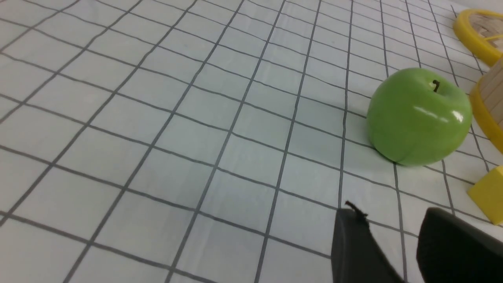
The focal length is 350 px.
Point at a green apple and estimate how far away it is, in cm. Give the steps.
Position in the image: (419, 108)
Edges: (373, 94), (460, 143)
Apparent size = √((460 − 373)² + (143 − 94)²) = 100 px
Physical size ≈ 7.7 cm
Distance = focal length × physical size / apparent size = 350 × 7.7 / 100 = 26.9 cm
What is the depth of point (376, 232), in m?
0.26
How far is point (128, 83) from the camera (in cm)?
29.5
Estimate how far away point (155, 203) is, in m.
0.23
